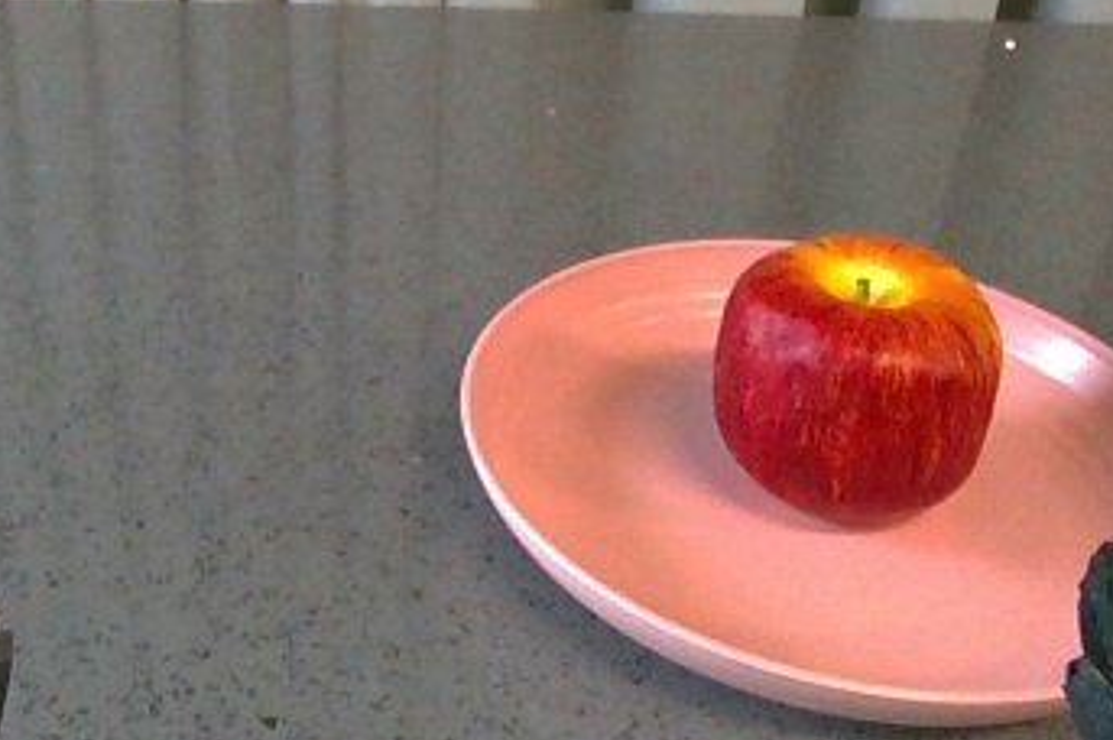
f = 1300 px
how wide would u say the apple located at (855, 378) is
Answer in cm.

6.7 centimeters

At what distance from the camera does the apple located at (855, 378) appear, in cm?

30.1 centimeters

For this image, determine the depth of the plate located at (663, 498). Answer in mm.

349 millimeters

